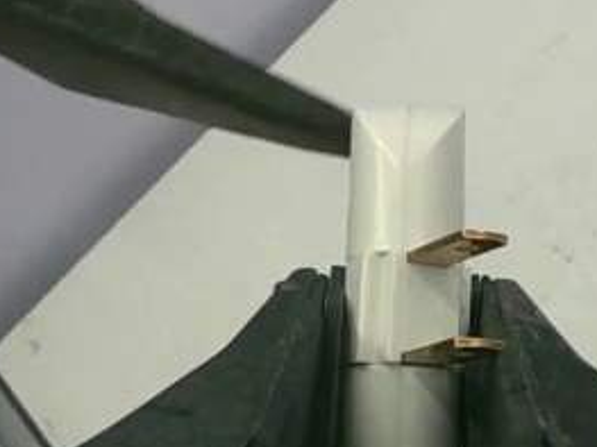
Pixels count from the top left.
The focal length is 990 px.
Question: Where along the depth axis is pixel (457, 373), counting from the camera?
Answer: Pixel (457, 373) sits about 0.126 m away.

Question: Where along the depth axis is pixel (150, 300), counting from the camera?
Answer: Pixel (150, 300) sits about 0.655 m away.

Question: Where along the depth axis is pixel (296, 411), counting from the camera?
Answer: Pixel (296, 411) sits about 0.101 m away.

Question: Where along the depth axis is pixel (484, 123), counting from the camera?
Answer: Pixel (484, 123) sits about 0.599 m away.

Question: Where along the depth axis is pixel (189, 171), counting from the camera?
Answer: Pixel (189, 171) sits about 0.708 m away.

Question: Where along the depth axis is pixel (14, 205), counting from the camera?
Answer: Pixel (14, 205) sits about 0.687 m away.

